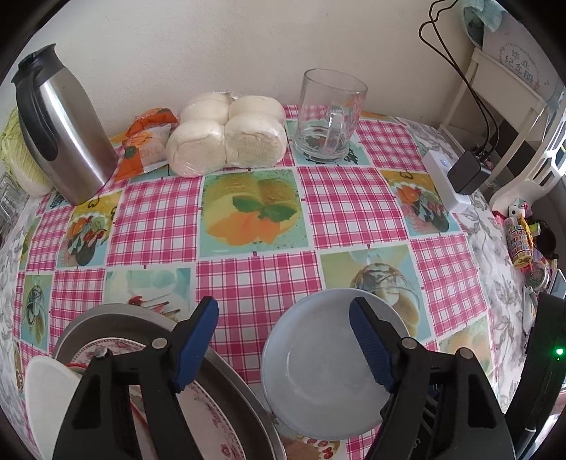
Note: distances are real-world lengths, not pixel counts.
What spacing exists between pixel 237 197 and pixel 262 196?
0.03 metres

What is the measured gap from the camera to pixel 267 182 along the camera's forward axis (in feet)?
0.84

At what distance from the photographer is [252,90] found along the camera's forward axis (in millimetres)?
347

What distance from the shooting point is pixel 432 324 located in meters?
0.19

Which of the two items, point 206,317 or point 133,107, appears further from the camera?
point 133,107

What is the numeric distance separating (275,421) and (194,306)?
5.16 inches

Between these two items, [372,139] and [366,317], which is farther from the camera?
[372,139]

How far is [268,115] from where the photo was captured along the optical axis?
22.1 cm

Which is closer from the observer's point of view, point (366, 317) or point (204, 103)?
point (366, 317)

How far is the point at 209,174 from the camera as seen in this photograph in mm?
260

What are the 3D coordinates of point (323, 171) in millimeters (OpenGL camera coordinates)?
(54, 96, -274)

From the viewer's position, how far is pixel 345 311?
15.9 centimetres

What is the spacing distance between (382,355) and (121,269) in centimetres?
25.3

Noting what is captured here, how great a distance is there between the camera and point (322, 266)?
8.47 inches

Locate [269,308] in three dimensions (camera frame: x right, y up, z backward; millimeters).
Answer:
(-11, -60, -193)

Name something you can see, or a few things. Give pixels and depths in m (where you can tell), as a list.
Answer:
- table (255,283): 0.203 m
- steel tray (234,382): 0.112 m
- white dish (50,393)
- snack packet (145,142): 0.233 m
- flask (60,124)
- floral plate (209,418): 0.114 m

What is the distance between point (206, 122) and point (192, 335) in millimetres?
219

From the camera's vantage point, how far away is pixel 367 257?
22.1cm
